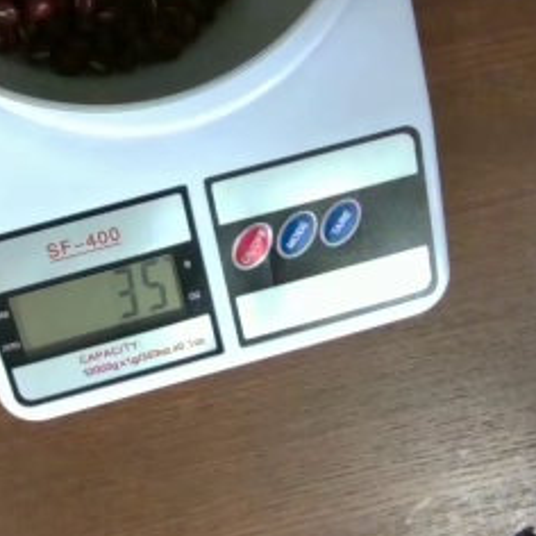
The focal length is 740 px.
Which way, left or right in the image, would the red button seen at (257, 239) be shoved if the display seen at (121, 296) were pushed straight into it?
right
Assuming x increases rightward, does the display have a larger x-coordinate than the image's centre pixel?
no
